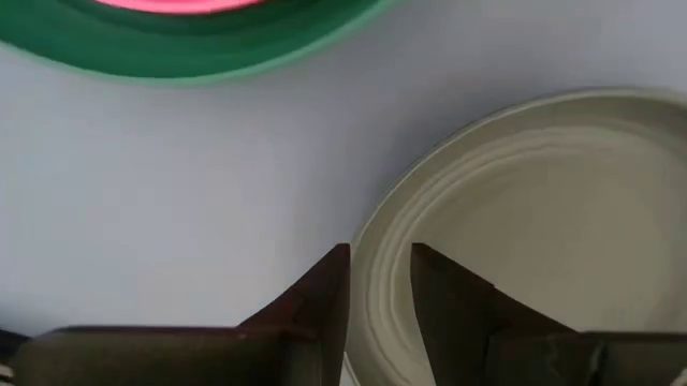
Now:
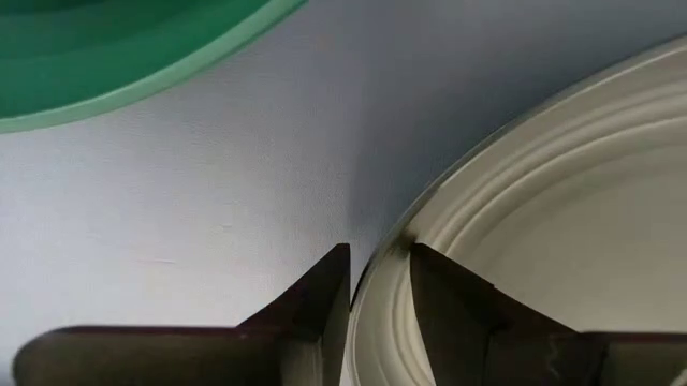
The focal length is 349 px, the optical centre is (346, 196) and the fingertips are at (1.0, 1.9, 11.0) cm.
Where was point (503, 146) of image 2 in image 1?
[447, 153]
